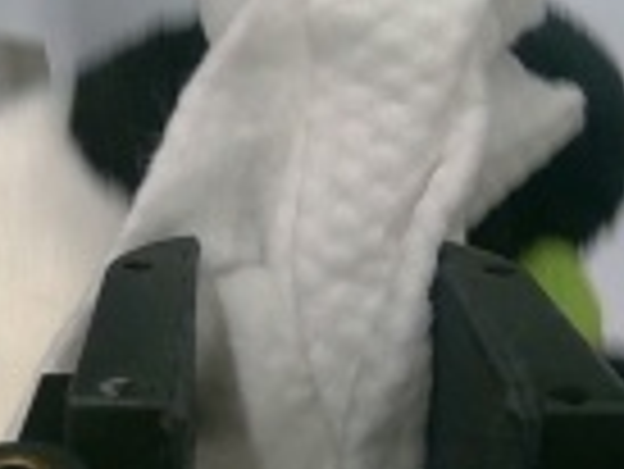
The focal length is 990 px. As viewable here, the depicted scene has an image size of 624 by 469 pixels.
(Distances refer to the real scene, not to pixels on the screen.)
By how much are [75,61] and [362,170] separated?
9.66 inches

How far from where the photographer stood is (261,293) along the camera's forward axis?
3.70 inches

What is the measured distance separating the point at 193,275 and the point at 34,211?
0.155 feet

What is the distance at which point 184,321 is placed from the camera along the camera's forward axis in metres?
0.080

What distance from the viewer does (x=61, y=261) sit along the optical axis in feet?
0.415

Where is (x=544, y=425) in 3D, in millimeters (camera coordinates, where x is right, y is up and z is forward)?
(16, -13, 69)

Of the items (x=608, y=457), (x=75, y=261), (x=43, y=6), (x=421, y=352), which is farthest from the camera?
(x=43, y=6)

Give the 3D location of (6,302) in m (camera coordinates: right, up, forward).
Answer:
(-0.039, -0.009, 0.123)

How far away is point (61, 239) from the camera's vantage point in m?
0.128

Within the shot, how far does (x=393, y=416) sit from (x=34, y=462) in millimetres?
36

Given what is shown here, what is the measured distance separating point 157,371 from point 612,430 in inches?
1.26

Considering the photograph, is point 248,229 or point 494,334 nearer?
point 494,334

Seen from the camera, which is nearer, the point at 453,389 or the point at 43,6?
the point at 453,389

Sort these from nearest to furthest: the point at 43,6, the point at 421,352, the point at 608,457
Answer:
the point at 608,457, the point at 421,352, the point at 43,6

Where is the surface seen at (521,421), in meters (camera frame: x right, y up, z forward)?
(0.014, -0.013, 0.070)

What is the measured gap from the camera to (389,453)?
8.9 centimetres

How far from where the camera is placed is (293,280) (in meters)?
0.095

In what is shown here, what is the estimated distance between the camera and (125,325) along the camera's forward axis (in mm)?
79

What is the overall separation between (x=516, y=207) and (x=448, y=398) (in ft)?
0.208

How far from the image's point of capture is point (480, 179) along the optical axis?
0.107 m

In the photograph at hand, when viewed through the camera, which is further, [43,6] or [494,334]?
[43,6]

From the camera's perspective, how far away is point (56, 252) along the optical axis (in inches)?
4.99
